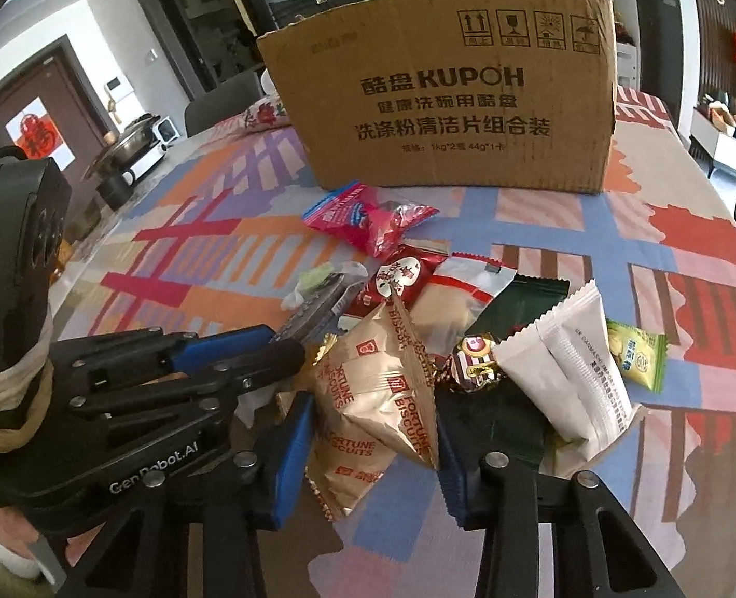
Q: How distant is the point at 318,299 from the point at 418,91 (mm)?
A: 142 millimetres.
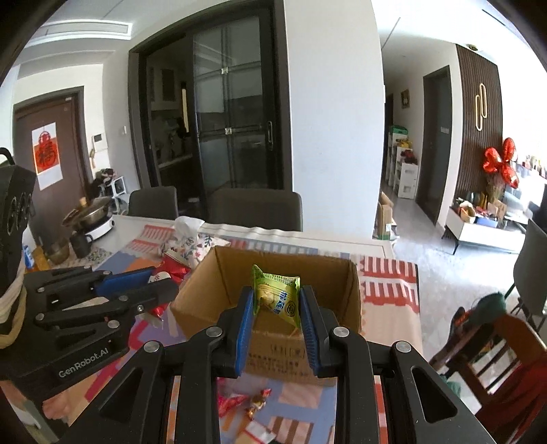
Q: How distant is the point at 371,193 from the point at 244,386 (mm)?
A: 1332 millimetres.
